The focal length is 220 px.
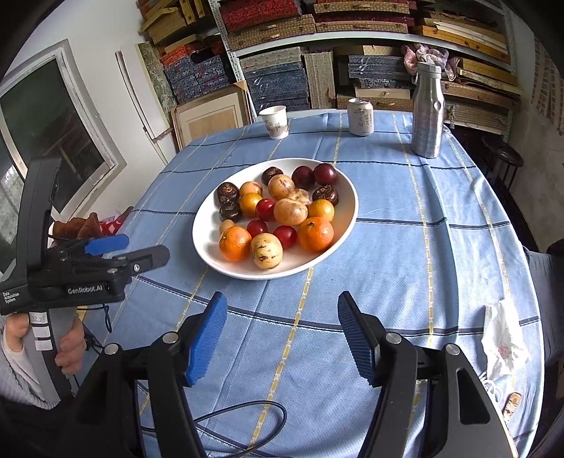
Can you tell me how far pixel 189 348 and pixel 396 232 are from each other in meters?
0.292

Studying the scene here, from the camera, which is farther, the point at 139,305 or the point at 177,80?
the point at 177,80

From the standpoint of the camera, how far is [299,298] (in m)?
0.256

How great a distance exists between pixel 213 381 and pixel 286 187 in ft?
0.973

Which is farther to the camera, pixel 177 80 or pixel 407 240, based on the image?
pixel 177 80

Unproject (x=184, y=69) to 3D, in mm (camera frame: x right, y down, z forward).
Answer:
(-734, -1275, 1113)

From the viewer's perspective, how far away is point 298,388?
188 mm

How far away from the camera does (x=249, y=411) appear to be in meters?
0.178

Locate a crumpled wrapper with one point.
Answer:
(504, 338)

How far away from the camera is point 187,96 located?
51.19 inches

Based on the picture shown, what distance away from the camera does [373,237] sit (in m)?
0.285

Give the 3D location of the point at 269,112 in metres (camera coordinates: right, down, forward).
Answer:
(-0.037, -0.353, 0.523)

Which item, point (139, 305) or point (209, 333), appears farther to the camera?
point (139, 305)

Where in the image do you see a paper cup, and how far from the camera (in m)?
[276,121], 0.508 m

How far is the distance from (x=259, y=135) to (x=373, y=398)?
26.49 inches

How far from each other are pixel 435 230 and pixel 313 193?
0.207 m

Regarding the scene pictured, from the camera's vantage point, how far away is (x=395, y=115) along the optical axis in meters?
0.486

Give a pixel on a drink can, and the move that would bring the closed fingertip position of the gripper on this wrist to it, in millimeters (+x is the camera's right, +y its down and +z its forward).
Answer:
[360, 116], offset (181, -331, 301)

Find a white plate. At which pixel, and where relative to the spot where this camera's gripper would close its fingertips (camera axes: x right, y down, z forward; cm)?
(204, 243), offset (-12.2, -3.2, 18.8)

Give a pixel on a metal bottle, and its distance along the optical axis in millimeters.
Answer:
(427, 109), 302 millimeters

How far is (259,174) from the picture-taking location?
1.332 ft

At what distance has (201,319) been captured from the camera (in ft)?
0.300
